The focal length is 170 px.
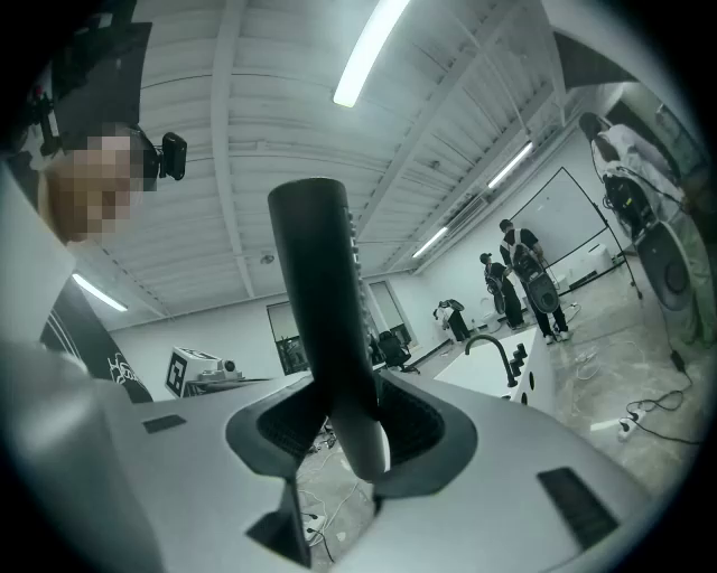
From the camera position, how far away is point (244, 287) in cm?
282.9

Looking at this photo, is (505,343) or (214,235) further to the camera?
(214,235)

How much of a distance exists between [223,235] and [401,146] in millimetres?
2343

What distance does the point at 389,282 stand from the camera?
4.714 metres

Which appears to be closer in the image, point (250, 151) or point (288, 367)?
point (250, 151)

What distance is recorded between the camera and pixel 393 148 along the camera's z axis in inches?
62.09

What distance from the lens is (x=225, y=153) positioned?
92.9cm

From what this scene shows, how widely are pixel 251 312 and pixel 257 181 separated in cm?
253.9

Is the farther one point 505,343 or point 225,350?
point 225,350

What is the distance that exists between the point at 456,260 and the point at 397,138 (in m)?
3.630

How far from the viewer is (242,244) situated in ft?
6.468

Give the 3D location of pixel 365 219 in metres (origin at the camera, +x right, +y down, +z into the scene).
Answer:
(0.139, -1.030, 2.420)

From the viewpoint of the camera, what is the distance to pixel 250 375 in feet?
8.456

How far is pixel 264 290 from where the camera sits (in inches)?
123.72

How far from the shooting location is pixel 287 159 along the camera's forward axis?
1.299m

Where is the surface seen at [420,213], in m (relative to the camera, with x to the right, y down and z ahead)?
(1.235, -1.456, 2.982)

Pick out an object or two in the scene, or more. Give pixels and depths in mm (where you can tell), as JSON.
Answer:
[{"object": "tub", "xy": [492, 376], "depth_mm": 1090}, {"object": "handle", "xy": [324, 325]}]

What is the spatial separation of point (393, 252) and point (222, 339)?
417.5 cm
